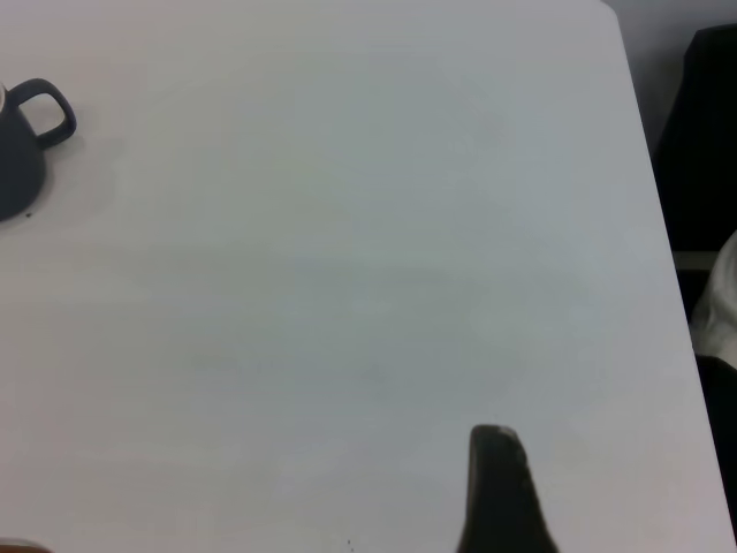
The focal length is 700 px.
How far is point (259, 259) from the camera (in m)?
0.54
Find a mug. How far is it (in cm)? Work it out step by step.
Position in the image: (21, 146)
Edges: (38, 78), (38, 195)
Size in the image = 195 - 78 = 117 px
Actual size ≈ 8.7 cm
Depth = focal length × actual size / size in the image = 700 × 8.7 / 117 = 52.1 cm
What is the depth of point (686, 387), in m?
0.50
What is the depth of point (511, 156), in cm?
60.4
